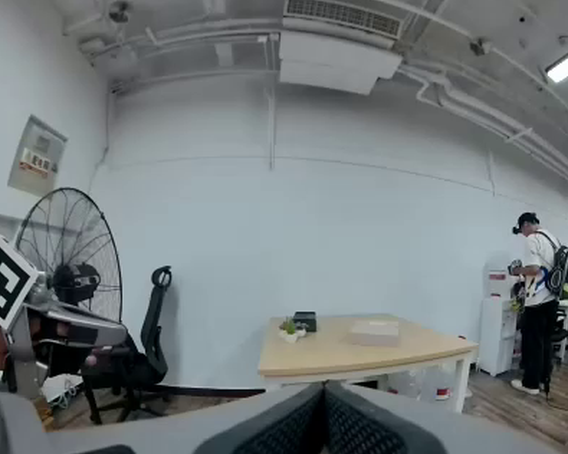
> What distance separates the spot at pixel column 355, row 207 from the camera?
1784 mm.
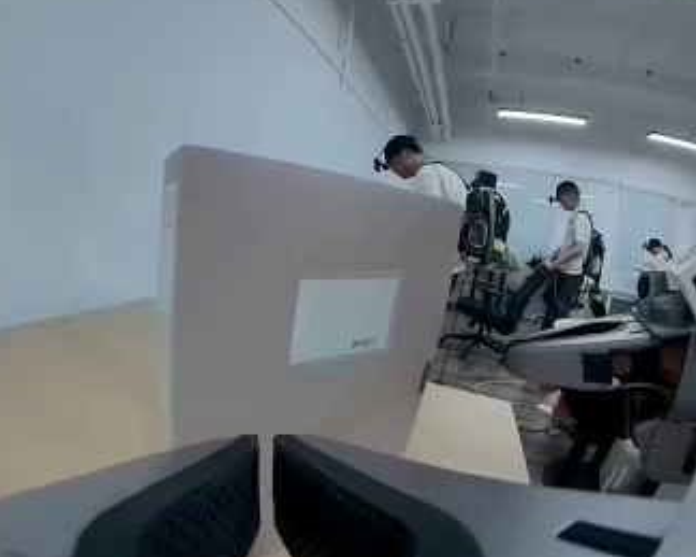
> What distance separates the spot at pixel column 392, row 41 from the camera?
2993 mm.
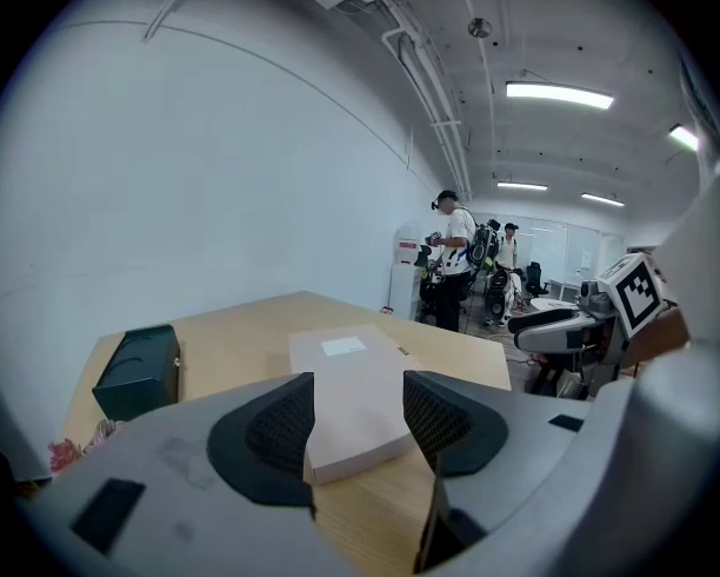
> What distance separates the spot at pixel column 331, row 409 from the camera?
207 mm.
